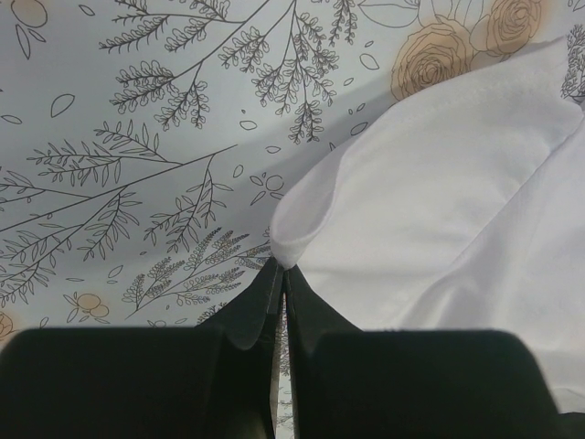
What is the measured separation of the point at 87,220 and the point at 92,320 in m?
0.057

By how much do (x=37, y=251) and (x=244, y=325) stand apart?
0.124 meters

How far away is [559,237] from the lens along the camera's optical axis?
216 mm

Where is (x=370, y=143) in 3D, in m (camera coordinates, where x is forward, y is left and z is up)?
(0.153, -0.036, 0.034)

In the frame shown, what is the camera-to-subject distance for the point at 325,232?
164 millimetres

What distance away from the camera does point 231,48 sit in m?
0.134

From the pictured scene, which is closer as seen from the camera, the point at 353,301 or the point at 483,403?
the point at 483,403

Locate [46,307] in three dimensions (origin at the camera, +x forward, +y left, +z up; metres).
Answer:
(0.168, 0.114, -0.040)

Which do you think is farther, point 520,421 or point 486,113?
point 486,113

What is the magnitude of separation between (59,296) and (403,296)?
17.9 centimetres

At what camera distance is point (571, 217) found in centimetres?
21.1

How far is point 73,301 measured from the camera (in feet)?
0.558

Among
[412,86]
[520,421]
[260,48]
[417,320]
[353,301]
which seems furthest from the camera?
[417,320]

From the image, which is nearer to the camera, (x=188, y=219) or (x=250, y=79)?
(x=250, y=79)

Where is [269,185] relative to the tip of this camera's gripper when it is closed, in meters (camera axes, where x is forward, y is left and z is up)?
(0.015, 0.006, 0.035)

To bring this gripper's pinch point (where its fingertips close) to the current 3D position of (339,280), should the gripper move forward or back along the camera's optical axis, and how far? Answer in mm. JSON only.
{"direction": "forward", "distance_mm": 32}

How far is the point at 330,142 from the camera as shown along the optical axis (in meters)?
0.161

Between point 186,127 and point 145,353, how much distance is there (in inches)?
4.95

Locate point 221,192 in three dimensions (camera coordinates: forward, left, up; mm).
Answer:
(161, 29, 14)

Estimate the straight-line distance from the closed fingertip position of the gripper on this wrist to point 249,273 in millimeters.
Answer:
41

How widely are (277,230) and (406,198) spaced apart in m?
0.068

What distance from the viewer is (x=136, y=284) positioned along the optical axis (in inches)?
6.84

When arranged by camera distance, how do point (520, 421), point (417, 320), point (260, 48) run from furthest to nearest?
1. point (417, 320)
2. point (260, 48)
3. point (520, 421)

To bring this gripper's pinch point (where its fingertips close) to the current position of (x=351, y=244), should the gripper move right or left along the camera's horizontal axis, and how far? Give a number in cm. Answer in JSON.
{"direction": "right", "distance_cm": 3.3}

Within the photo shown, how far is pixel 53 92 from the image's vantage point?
127mm

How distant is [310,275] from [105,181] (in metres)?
0.099

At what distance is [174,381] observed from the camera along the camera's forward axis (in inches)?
1.18
